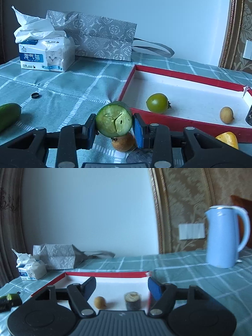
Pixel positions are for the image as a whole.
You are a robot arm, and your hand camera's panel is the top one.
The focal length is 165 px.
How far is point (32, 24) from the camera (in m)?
0.349
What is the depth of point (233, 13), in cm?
53.0
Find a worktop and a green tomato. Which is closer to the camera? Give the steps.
Worktop: pixel (73, 86), depth ≈ 32.9 cm
Green tomato: pixel (157, 102), depth ≈ 24.9 cm
Comparison: 24.9 < 32.9
Answer: green tomato
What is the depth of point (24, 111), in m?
0.236
